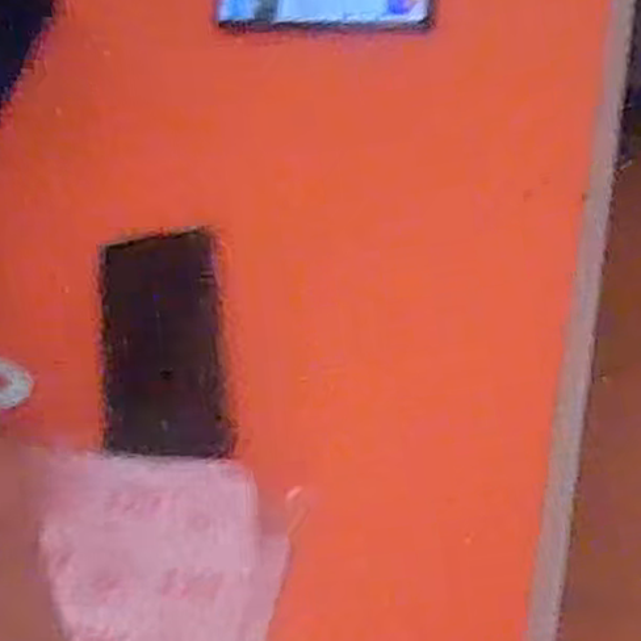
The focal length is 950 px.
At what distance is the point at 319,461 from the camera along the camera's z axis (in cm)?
58.4

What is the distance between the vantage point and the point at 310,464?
58.2 centimetres

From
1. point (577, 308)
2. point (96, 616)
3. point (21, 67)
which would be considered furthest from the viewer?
point (21, 67)

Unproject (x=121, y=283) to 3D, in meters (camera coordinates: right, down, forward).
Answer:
(-0.129, -0.024, 0.630)

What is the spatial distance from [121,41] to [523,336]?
1.271ft

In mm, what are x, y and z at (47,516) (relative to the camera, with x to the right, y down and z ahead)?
(-157, 114, 560)

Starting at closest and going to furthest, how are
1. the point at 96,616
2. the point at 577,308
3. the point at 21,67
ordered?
the point at 96,616 → the point at 577,308 → the point at 21,67

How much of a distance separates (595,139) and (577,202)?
5.6 cm

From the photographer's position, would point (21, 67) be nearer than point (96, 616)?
No

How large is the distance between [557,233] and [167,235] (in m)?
0.259

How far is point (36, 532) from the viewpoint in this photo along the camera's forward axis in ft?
1.819

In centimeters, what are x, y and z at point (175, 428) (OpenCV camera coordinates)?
(-8.8, 6.6, 58.5)

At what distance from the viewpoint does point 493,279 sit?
619mm

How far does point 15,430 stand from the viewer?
57.5 cm

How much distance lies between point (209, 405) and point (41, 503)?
11.2 centimetres

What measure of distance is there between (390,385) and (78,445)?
0.195m

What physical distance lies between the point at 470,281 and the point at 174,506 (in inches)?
9.32

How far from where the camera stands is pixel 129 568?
551mm

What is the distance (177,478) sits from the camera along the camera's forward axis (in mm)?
572

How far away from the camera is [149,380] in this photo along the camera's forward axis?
0.599m

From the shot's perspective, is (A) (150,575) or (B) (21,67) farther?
(B) (21,67)

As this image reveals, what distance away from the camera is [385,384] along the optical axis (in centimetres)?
60.5

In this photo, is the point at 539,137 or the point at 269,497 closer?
the point at 269,497
